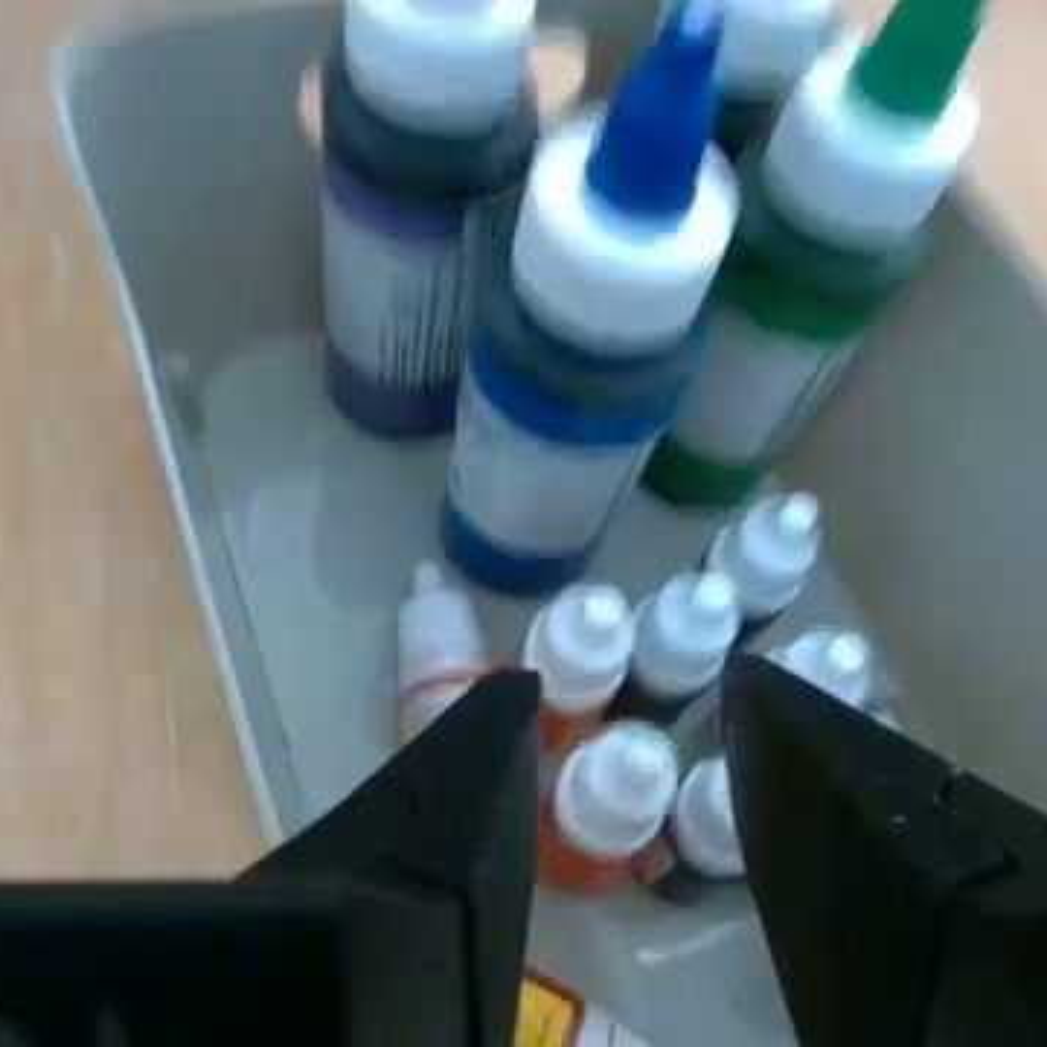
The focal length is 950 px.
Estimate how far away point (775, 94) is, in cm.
15.5
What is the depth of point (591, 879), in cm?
15.7
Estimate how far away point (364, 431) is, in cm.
20.9
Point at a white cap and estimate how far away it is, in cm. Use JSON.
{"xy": [612, 274], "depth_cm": 12.2}
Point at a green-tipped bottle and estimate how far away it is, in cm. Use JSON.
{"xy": [850, 173], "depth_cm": 13.6}
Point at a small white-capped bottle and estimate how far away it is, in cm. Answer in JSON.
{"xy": [618, 775], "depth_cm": 13.9}
